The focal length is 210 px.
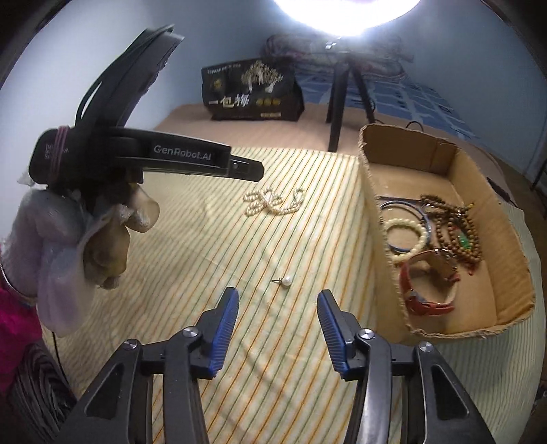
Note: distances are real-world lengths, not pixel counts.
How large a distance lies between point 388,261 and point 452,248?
0.126 metres

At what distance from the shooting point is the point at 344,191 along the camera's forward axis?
24.5 cm

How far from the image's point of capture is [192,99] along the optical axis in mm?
604

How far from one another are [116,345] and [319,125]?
0.486 meters

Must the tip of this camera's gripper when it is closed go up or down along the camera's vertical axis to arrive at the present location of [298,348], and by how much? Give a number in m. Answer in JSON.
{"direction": "down", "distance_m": 0.050}

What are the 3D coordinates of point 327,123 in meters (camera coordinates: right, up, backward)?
(0.109, 0.238, -0.384)

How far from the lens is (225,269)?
0.200 meters

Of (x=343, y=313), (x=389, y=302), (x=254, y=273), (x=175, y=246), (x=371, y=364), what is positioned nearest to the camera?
(x=371, y=364)

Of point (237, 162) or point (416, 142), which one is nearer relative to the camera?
point (237, 162)

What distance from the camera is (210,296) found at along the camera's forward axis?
184 millimetres

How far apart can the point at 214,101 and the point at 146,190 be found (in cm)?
27.5

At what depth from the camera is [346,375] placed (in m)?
0.063

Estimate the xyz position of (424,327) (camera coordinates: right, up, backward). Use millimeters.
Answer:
(126, -76, -133)

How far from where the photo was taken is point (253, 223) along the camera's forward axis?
230 millimetres

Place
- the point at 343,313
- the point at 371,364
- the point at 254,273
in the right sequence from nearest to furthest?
the point at 371,364, the point at 343,313, the point at 254,273

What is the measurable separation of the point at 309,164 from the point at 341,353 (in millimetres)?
263

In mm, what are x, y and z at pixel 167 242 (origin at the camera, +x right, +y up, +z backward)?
(-130, -5, -231)

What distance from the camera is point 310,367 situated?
0.138 metres

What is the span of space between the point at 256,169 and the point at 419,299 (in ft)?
0.571

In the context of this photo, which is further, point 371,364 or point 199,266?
point 199,266

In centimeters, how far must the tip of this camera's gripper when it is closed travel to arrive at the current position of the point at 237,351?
6.8

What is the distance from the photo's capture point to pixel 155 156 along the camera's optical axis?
0.084m

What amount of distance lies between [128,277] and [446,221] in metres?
0.388

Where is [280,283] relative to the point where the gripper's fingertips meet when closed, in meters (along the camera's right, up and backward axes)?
(0.004, -0.004, -0.055)

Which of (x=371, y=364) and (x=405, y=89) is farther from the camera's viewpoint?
(x=405, y=89)

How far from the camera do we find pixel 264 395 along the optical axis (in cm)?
12.8

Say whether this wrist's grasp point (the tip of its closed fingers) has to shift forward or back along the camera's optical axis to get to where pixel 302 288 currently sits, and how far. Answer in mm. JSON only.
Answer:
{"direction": "forward", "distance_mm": 50}
